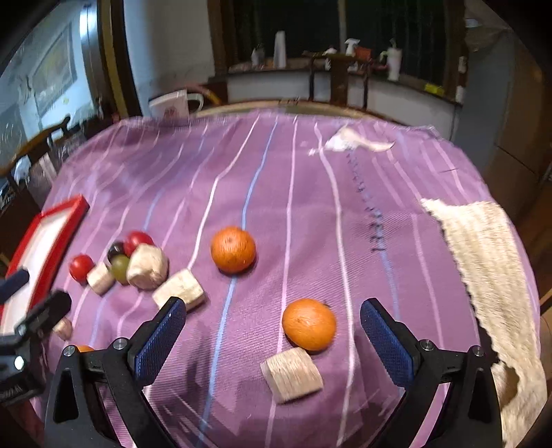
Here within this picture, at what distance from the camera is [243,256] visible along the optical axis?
0.521 feet

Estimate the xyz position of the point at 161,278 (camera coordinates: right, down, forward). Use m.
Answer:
(-0.093, 0.034, 0.158)

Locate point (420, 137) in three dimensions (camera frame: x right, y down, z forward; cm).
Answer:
(31.0, -21.1, 32.9)

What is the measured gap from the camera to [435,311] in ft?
0.428

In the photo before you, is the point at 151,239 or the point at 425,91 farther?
the point at 425,91

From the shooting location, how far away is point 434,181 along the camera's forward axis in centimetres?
26.1

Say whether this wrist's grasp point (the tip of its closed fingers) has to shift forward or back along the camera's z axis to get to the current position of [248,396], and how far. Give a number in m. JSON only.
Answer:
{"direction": "back", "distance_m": 0.023}

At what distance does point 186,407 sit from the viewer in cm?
9.8

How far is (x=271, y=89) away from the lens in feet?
4.104

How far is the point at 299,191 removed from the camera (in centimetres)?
22.2

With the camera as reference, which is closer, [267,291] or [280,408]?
[280,408]

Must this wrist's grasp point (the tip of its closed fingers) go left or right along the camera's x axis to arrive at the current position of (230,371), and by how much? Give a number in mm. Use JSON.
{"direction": "left", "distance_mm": 29}

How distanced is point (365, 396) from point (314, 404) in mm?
34

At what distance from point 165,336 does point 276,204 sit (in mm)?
158

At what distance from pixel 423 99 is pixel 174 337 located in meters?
1.748

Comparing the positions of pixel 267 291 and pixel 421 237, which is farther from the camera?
pixel 421 237

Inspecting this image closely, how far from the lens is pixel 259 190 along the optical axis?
227 mm

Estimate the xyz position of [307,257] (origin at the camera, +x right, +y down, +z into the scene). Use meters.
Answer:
(0.028, 0.016, 0.174)

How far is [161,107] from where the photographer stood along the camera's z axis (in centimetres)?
37.8

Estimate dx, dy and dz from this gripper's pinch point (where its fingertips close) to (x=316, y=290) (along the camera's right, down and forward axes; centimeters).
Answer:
(3.3, 0.4, 2.8)

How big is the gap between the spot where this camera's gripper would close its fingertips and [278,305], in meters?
0.026

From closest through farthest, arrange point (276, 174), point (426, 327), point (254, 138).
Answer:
1. point (426, 327)
2. point (276, 174)
3. point (254, 138)

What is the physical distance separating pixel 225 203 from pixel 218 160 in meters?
0.110

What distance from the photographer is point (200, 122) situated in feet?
1.432

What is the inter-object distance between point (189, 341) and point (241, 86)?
165.8cm

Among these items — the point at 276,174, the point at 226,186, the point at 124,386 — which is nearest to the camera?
the point at 124,386

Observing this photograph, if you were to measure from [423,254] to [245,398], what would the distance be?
195 millimetres
